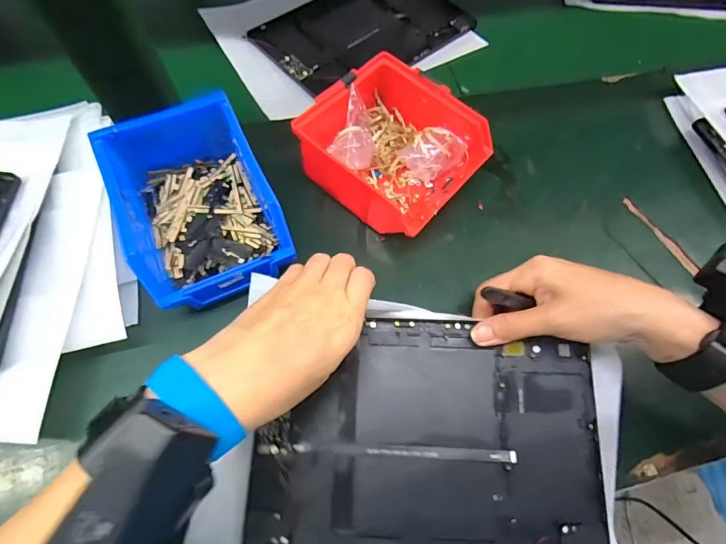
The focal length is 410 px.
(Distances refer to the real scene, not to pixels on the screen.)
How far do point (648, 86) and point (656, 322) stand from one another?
0.362 m

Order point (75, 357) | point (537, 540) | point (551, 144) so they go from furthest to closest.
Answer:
1. point (551, 144)
2. point (75, 357)
3. point (537, 540)

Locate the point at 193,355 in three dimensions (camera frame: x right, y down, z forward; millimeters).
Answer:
(-87, 43, 211)

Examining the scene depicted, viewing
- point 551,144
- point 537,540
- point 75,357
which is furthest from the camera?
point 551,144

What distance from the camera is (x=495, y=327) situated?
0.946ft

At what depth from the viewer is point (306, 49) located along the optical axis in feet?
1.527

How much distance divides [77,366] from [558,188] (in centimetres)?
42.7

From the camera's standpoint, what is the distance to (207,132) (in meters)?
0.351

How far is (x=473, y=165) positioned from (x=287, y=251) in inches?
7.04

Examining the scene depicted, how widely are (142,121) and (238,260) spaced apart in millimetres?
131

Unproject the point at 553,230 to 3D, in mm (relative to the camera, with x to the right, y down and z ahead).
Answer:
(175, -38, 369)

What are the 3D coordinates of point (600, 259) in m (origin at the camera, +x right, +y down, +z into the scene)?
(0.215, -0.012, 0.363)

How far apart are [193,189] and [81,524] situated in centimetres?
26.0

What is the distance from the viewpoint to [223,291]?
0.316 meters

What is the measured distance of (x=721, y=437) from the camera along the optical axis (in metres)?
0.303

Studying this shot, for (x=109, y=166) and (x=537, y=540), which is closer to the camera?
(x=537, y=540)

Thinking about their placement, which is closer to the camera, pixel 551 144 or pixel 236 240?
pixel 236 240

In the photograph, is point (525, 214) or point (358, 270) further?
point (525, 214)

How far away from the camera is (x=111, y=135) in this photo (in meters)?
0.312

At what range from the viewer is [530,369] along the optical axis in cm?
29.2

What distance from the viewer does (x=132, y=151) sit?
33.4 cm

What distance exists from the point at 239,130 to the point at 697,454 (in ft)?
1.415

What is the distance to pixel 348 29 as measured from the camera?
1.589ft
